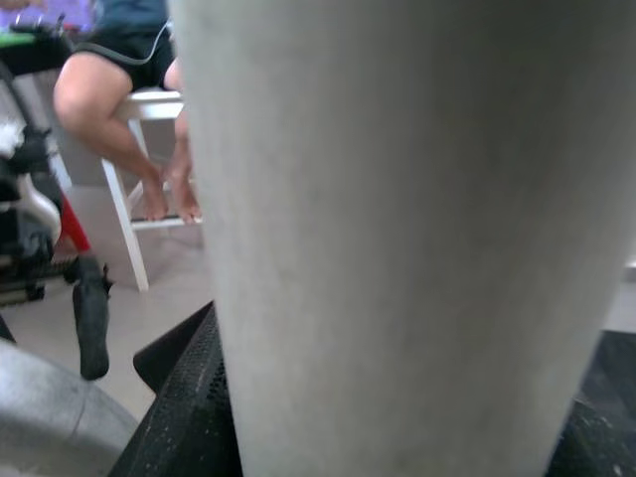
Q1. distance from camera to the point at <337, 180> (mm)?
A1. Around 48 millimeters.

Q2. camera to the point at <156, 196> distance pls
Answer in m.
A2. Looks like 1.254 meters.

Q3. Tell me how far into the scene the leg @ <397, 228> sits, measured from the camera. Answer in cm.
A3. Somewhere near 4.8 centimeters.

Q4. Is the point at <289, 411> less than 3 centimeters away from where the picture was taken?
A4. No.

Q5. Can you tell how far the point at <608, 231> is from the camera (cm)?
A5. Maybe 5.0 centimeters.

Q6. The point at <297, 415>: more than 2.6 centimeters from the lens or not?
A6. Yes.

